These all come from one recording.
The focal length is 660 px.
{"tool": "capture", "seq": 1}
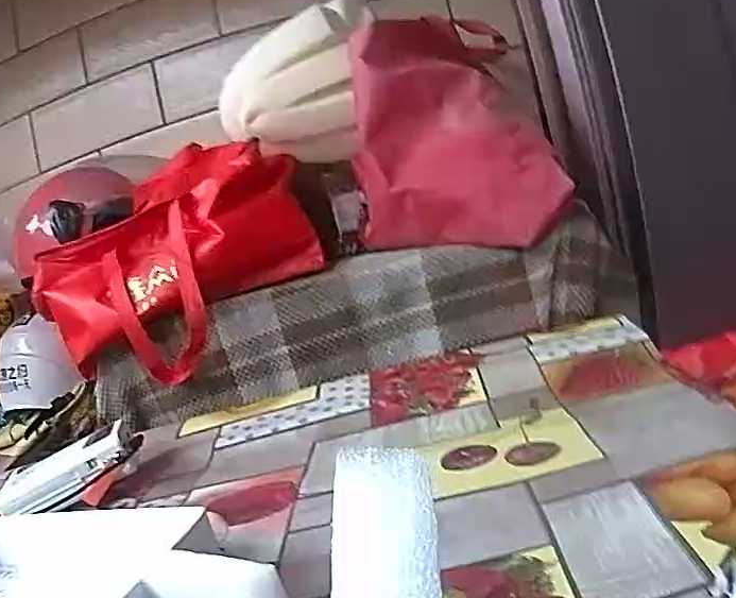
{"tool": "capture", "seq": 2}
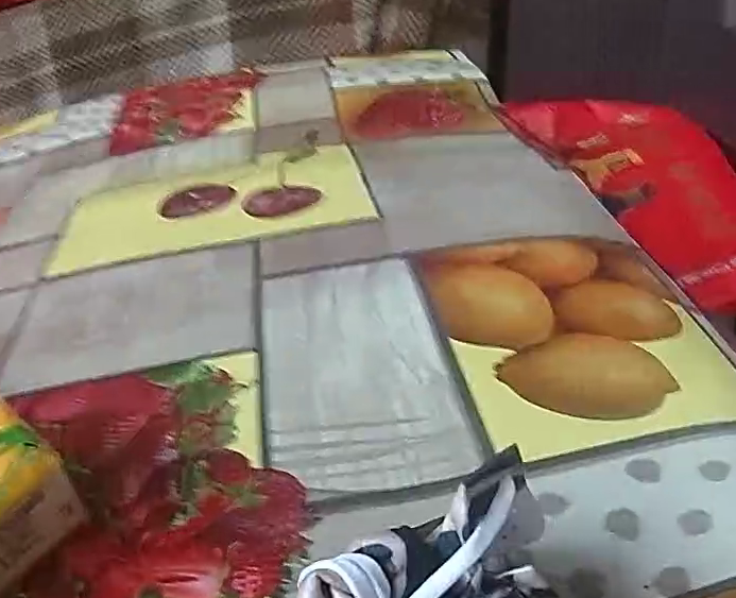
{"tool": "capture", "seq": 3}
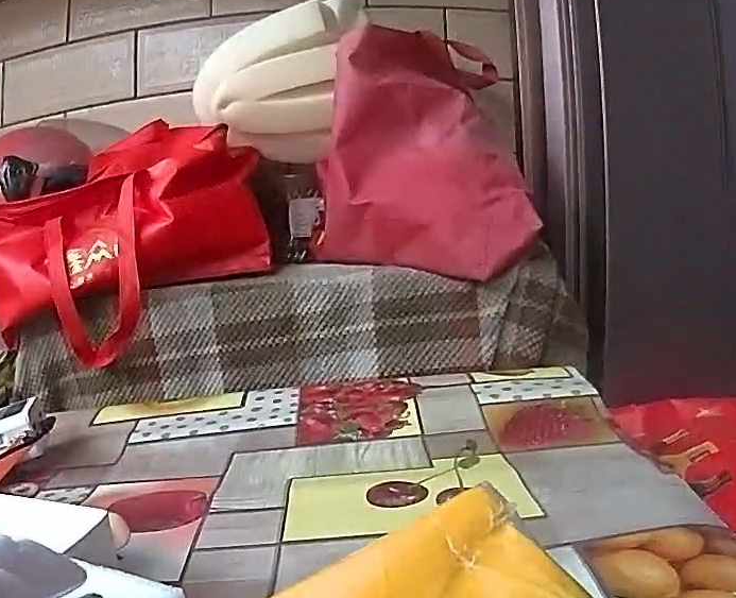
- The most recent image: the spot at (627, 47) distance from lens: 74.2 cm
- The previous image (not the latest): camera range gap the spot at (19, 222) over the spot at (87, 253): 5.0 cm
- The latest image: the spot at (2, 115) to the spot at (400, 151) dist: 80.4 cm
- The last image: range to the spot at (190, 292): 78.9 cm
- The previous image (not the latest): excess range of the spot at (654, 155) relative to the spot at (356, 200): 26.8 cm
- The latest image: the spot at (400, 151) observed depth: 77.8 cm
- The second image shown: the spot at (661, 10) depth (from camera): 63.4 cm
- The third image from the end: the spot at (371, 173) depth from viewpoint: 82.1 cm
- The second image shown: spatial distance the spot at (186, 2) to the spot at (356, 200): 42.9 cm
